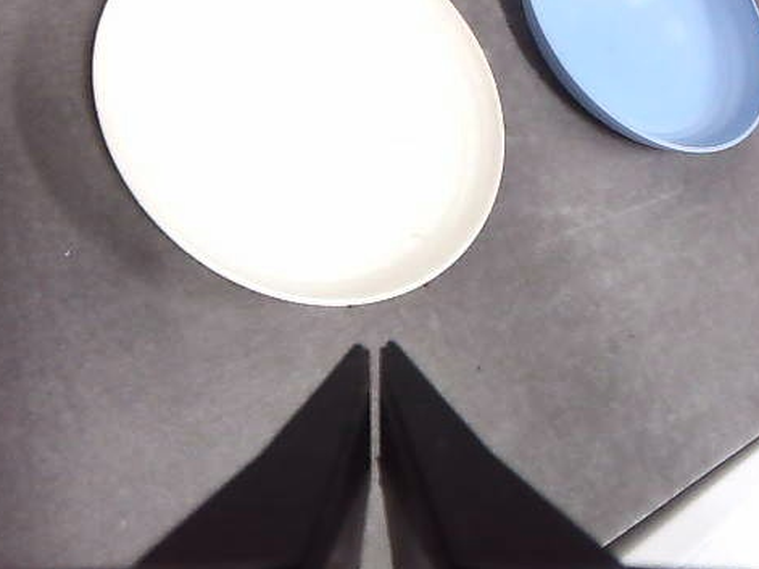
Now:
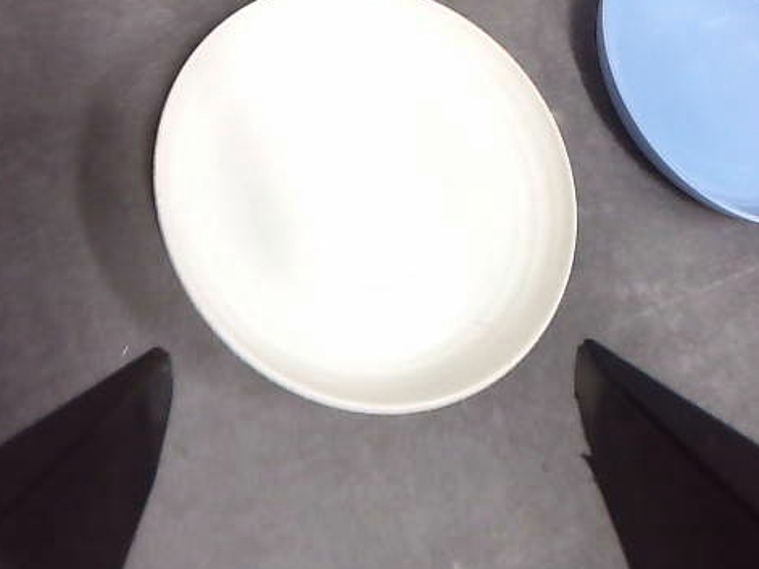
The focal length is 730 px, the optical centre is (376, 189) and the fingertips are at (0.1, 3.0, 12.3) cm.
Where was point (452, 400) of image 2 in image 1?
[391, 297]
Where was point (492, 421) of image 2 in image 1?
[429, 326]
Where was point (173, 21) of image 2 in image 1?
out of view
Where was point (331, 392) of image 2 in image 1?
[280, 289]
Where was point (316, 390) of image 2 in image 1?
[262, 285]
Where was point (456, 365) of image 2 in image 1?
[396, 268]
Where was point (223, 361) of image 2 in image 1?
[168, 264]
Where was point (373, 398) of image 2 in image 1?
[320, 295]
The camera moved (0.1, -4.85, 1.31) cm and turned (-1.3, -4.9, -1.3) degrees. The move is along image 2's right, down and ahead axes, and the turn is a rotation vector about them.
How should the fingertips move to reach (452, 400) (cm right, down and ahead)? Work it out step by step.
Match in image 1: (391, 297)
Lens distortion: small
Without the rotation = (391, 297) rotated by (1.3, 4.9, 1.3) degrees = (451, 282)
Shift in y = 282 - 400 = -118 px
Pixels from centre = 282 - 189 = 93 px
Depth = (focal length * move down - pixels from centre * move ahead) / shift = (730 * (-4.85) - 93 * 1.31) / (-118) = (-3540.5 - 121.83) / (-118) = -3662.33 / (-118) = 31.0 cm
Right of the camera = (x - centre x) * depth / focal length = (452 - 376) * 31.0 / 730 = 3.2 cm
Down from the camera = (y - centre y) * depth / focal length = (400 - 189) * 31.0 / 730 = 9.0 cm
Offset = (right, down, depth) - fingertips = (3.2, 9.0, 31.0) - (0.1, 3.0, 12.3) = (3.1, 6.0, 18.7) cm
Would the fingertips close on that exact spot? no
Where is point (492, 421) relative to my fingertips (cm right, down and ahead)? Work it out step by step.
Match in image 1: (429, 326)
Lens distortion: small
Without the rotation = (429, 326) rotated by (1.3, 4.9, 1.3) degrees = (489, 312)
Shift in y = 312 - 421 = -109 px
Pixels from centre = 312 - 189 = 123 px
Depth = (focal length * move down - pixels from centre * move ahead) / shift = (730 * (-4.85) - 123 * 1.31) / (-109) = (-3540.5 - 161.13) / (-109) = -3701.63 / (-109) = 34.0 cm
Right of the camera = (x - centre x) * depth / focal length = (492 - 376) * 34.0 / 730 = 5.4 cm
Down from the camera = (y - centre y) * depth / focal length = (421 - 189) * 34.0 / 730 = 10.8 cm
Offset = (right, down, depth) - fingertips = (5.4, 10.8, 34.0) - (0.1, 3.0, 12.3) = (5.3, 7.8, 21.7) cm
Would the fingertips close on that exact spot? no
